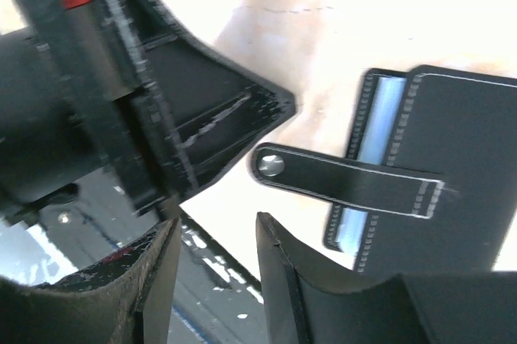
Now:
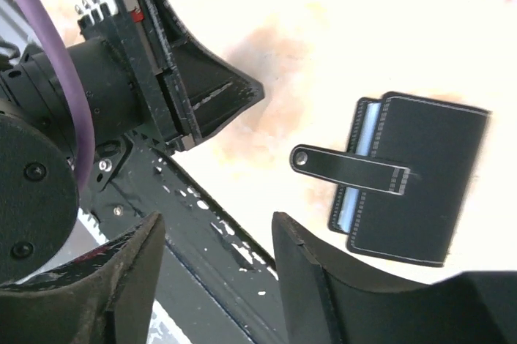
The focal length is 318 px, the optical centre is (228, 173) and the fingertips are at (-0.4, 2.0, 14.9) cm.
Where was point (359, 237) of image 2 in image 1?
[369, 270]
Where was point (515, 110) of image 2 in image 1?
out of view
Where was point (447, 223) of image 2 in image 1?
[489, 251]
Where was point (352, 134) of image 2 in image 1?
[355, 127]
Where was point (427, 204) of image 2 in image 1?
[466, 232]
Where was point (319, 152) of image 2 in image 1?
[302, 157]
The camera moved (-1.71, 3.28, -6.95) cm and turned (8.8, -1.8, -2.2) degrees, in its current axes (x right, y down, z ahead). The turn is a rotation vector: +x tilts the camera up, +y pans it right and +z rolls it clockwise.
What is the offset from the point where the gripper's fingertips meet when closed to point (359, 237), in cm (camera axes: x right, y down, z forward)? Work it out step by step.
In image 1: (369, 270)
Lens distortion: small
Corrected for the turn = (369, 270) rotated by (-8.8, 1.8, 2.2) degrees = (386, 335)
Shift in y = 335 - 237 = 98 px
Pixels from centre = 335 - 173 = 162 px
Depth = (focal length · move down - pixels from centre · move ahead) / shift = (318 · 3.28 - 162 · (-6.95)) / 98 = (1043.04 - (-1125.9)) / 98 = 2168.94 / 98 = 22.1 cm
Right of the camera = (x - centre x) · depth / focal length = (359 - 228) · 22.1 / 318 = 9.1 cm
Down from the camera = (y - centre y) · depth / focal length = (237 - 173) · 22.1 / 318 = 4.4 cm
Offset = (right, down, depth) - fingertips = (9.1, 4.4, 22.1) - (-0.4, 2.0, 14.9) = (9.5, 2.4, 7.2) cm
Would the fingertips close on that exact spot? no
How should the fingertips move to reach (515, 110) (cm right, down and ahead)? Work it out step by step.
In image 1: out of view, so can't triangulate
Estimated depth ≈ 20.0 cm
Right of the camera ≈ 18.4 cm
Down from the camera ≈ -4.0 cm
Offset = (right, down, depth) - fingertips = (18.4, -4.0, 20.0) - (-0.4, 2.0, 14.9) = (18.8, -6.0, 5.1) cm
Would the fingertips close on that exact spot? no
